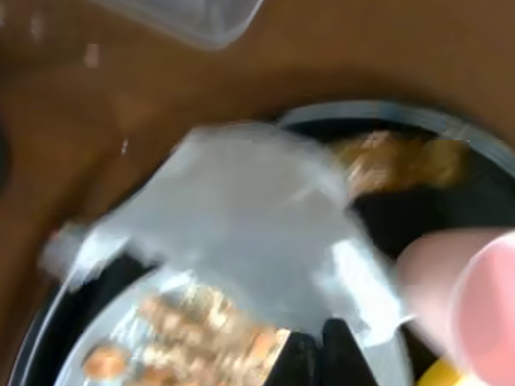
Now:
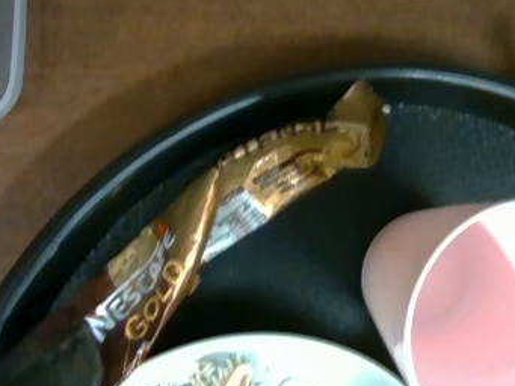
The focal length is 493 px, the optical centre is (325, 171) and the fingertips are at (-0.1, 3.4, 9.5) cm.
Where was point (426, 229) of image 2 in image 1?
[457, 246]
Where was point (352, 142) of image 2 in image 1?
[440, 167]
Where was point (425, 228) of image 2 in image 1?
[456, 244]
